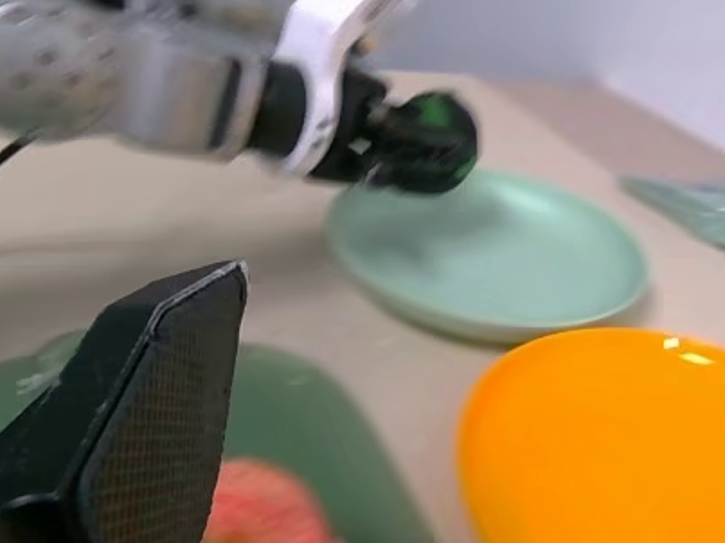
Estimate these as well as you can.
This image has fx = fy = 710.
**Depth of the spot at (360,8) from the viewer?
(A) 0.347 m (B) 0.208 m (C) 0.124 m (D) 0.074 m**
(A) 0.347 m

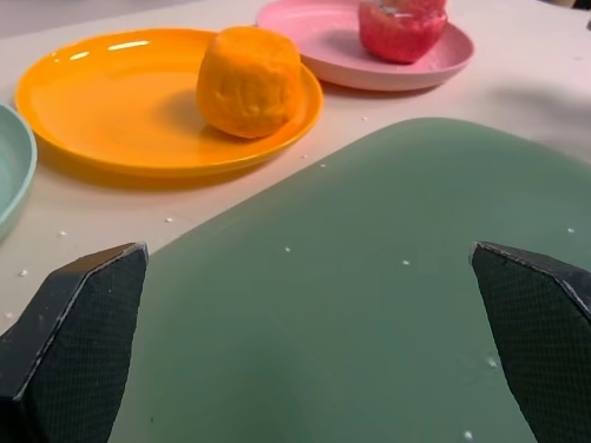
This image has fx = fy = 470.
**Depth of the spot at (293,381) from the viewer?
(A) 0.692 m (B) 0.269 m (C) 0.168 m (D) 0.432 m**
(C) 0.168 m

